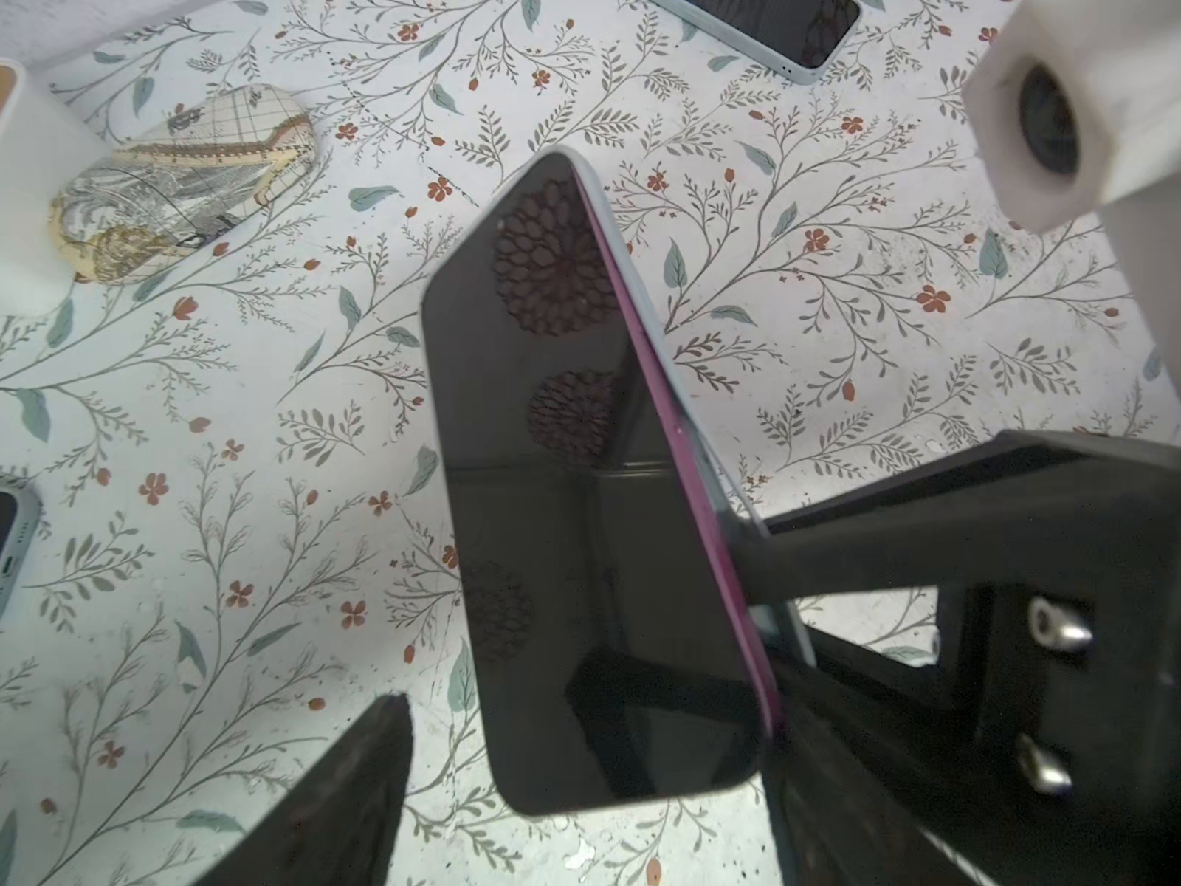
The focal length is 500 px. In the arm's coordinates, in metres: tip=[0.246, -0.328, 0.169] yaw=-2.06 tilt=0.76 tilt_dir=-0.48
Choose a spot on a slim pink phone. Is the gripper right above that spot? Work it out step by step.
Slim pink phone: at (627, 693)
Where the gripper would land: (592, 708)
Gap right in the image ≈ 0.008 m
Gap up in the image ≈ 0.003 m
Image right, in the arm's axes = (cos(yaw), sin(yaw)) = (cos(-2.06), sin(-2.06)) = (-0.470, -0.883)
Image up, in the arm's axes = (-sin(yaw), cos(yaw)) = (0.883, -0.470)
Move = gap right × image right + gap up × image up = 0.008 × (-0.470, -0.883) + 0.003 × (0.883, -0.470) = (-0.001, -0.008) m
Target = tip + move = (0.246, -0.328) + (-0.001, -0.008) = (0.245, -0.336) m
Length of the move = √((-0.001)² + (-0.008)²) = 0.008 m
Lined up (within 0.02 m)? 0.008 < 0.02, so yes
